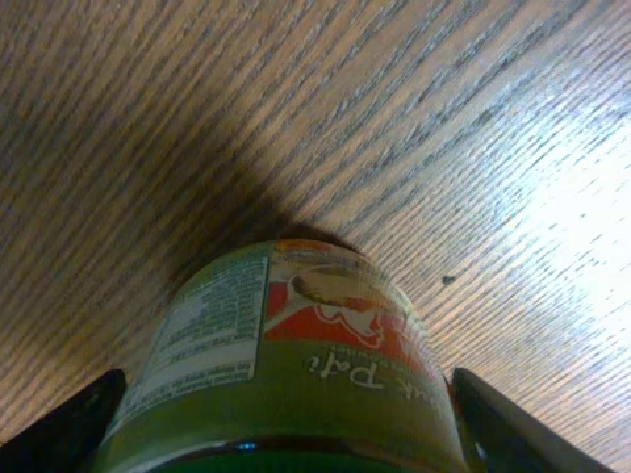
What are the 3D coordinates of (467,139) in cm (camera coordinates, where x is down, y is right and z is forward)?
(-2.1, 3.3, 9.5)

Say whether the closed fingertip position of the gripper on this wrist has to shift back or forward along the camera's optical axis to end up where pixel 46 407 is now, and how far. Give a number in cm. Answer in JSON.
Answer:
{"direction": "forward", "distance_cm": 3.0}

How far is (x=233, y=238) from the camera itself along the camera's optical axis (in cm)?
10.3

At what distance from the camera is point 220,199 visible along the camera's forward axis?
0.325ft

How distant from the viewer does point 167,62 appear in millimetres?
86

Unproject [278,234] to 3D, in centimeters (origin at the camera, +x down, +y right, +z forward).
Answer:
(0.0, -0.9, 10.3)

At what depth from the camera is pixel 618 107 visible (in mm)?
94

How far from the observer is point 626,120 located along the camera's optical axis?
0.311 feet

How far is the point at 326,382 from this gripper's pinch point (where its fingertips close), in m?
0.037

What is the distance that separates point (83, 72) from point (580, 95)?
0.105 metres

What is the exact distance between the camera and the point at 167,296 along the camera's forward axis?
0.359ft

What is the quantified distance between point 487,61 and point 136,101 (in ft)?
0.243

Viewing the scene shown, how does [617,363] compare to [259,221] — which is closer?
[259,221]

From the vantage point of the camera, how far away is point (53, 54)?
8.5cm

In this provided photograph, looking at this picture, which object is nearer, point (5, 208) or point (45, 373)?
point (5, 208)

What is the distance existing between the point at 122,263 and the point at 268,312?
5.2 cm

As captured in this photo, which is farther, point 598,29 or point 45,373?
point 45,373

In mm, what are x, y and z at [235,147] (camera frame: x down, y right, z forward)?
(-20, -18, 94)

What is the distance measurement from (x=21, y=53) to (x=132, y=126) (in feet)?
0.085

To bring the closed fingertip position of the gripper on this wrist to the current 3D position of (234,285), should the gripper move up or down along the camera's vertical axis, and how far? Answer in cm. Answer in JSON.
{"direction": "up", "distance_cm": 2.5}

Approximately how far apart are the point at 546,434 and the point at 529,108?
2.52 inches

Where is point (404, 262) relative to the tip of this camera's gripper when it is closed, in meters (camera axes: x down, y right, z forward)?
(-0.028, 0.027, 0.013)

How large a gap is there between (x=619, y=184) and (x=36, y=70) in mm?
131

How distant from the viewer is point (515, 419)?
0.072 m

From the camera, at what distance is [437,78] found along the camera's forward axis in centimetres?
9.0
